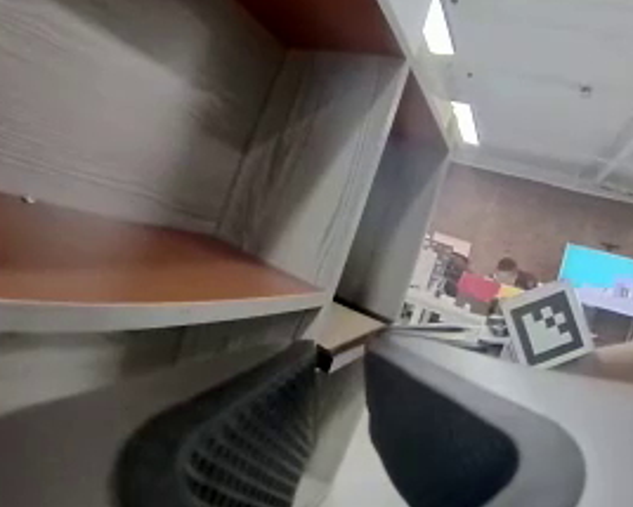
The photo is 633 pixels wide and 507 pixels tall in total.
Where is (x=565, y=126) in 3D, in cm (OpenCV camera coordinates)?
(278.8, -129.5, 328.8)

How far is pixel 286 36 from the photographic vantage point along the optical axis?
0.963ft

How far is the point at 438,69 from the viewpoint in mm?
3136

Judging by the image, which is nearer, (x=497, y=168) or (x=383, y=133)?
(x=383, y=133)

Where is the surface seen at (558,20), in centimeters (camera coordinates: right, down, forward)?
(171.7, -154.1, 182.7)

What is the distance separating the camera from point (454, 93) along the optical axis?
140.48 inches

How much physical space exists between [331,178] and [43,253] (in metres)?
0.21

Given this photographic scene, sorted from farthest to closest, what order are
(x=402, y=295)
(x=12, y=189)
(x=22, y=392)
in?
(x=402, y=295) → (x=22, y=392) → (x=12, y=189)

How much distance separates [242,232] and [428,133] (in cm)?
28.6

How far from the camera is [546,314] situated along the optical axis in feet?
0.89

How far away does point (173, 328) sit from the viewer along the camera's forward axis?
328 mm

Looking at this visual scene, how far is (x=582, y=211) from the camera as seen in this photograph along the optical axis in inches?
162.81

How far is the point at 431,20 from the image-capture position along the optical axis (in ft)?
5.93

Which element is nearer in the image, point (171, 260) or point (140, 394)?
point (140, 394)

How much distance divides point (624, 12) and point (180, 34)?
2.73 meters

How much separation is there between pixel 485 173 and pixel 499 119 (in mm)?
1162

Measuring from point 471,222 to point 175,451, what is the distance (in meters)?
5.36

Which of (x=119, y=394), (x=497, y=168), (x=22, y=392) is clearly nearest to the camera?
(x=119, y=394)

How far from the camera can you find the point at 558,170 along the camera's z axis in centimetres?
414.4

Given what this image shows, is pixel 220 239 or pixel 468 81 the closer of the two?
pixel 220 239

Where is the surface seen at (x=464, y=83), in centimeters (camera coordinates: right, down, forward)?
(157.9, -174.1, 328.4)

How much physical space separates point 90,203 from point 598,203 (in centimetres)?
548.9

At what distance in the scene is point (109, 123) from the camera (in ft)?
0.70
